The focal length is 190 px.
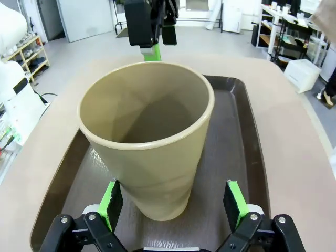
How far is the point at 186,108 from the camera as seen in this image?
0.141 meters

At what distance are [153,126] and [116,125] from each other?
3.3cm

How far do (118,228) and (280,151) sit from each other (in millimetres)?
266

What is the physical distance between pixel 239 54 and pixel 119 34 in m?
2.333

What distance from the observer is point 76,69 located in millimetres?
2419

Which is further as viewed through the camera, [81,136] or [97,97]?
[81,136]

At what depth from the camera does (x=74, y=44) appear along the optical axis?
128.25 inches

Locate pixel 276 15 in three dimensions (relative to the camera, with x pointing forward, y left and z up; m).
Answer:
(1.857, -1.361, 1.473)

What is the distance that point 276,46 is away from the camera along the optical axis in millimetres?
2145

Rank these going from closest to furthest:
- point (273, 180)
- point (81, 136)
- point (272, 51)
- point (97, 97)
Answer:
point (97, 97)
point (273, 180)
point (81, 136)
point (272, 51)

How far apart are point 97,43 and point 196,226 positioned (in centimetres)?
363.5

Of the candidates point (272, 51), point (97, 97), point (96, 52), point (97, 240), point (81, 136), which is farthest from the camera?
point (96, 52)

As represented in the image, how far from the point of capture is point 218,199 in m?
0.227

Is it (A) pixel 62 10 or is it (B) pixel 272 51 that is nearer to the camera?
(B) pixel 272 51

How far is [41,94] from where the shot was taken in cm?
207.0

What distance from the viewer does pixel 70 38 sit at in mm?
3387

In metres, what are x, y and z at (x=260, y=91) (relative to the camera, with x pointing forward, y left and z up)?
(0.385, -0.201, 0.086)

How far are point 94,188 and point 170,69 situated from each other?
199 millimetres

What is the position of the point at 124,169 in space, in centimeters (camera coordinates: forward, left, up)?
(10.3, 2.6, -2.2)

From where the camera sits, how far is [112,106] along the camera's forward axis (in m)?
0.139

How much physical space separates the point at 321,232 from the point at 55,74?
311.0 centimetres

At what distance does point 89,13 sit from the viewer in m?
3.127

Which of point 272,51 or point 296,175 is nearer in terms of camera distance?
point 296,175
